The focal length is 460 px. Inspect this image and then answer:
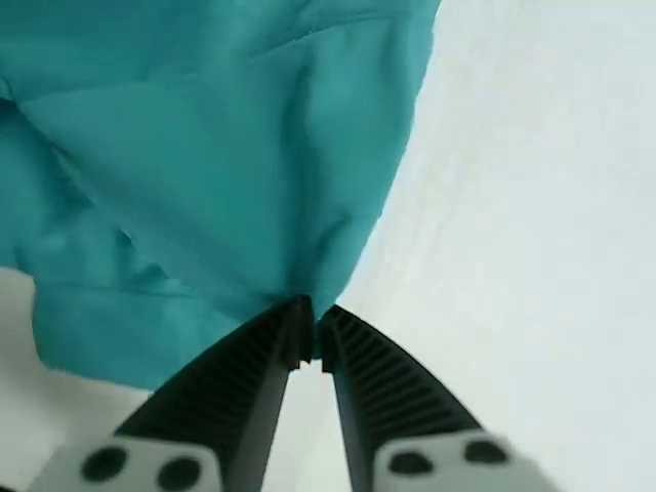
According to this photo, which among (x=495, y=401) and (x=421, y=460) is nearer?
(x=421, y=460)

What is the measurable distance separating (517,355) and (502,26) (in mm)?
174

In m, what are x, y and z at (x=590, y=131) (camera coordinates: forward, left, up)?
(0.227, -0.131, 0.052)

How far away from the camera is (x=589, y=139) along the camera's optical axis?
0.23 meters

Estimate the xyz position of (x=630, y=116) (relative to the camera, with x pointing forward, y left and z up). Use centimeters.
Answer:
(22.6, -14.9, 5.9)

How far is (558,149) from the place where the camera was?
0.23 metres

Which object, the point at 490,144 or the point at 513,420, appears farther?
the point at 513,420

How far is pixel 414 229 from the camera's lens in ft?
0.78

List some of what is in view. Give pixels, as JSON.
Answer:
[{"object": "teal shirt", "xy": [204, 165]}]

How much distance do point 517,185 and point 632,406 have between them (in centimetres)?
16.3

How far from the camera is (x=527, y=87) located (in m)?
0.22

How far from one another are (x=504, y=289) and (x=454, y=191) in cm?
6.3

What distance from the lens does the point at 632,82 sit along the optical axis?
8.70 inches

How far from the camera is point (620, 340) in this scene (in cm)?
26.5

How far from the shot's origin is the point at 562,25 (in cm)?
21.2

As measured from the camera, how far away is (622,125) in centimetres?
22.7

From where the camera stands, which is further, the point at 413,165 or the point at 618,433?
the point at 618,433

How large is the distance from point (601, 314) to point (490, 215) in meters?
0.09
